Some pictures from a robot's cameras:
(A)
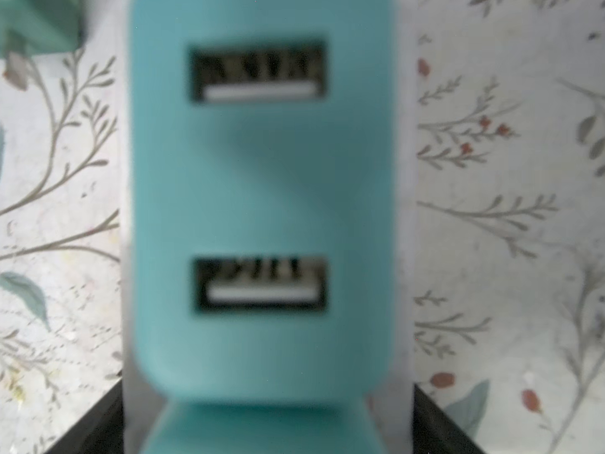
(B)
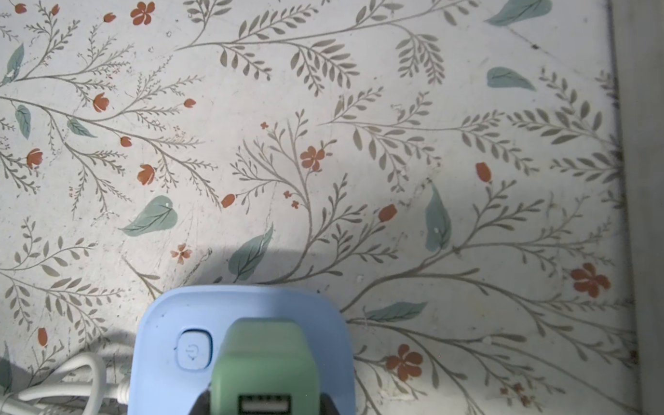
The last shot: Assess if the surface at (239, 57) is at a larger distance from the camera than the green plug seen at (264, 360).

Yes

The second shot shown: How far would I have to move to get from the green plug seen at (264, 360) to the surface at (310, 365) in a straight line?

About 11 mm, straight-line.

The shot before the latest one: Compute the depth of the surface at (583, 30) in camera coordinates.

That's 106 mm.

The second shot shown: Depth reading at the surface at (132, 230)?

The depth is 167 mm.

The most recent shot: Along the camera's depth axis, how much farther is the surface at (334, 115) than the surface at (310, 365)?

Depth difference is 109 mm.

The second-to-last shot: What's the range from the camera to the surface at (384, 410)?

81 mm.

